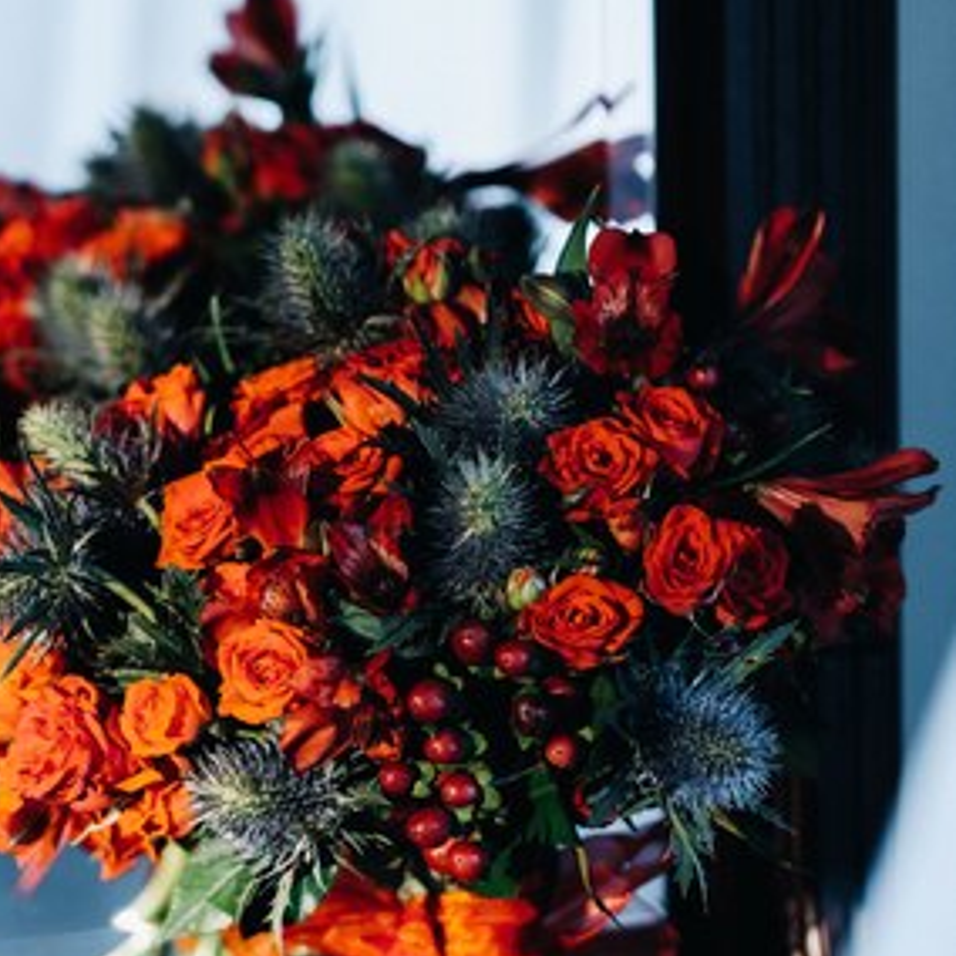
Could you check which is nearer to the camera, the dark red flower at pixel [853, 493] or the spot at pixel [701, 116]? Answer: dark red flower at pixel [853, 493]
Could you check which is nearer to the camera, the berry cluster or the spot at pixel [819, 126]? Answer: berry cluster
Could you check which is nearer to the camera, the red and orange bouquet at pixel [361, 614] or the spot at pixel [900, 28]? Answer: red and orange bouquet at pixel [361, 614]
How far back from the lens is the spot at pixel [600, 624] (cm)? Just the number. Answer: 76.4
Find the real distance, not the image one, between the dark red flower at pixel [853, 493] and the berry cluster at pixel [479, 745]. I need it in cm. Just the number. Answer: 11.7
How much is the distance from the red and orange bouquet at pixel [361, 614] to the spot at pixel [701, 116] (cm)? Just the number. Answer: 28.5
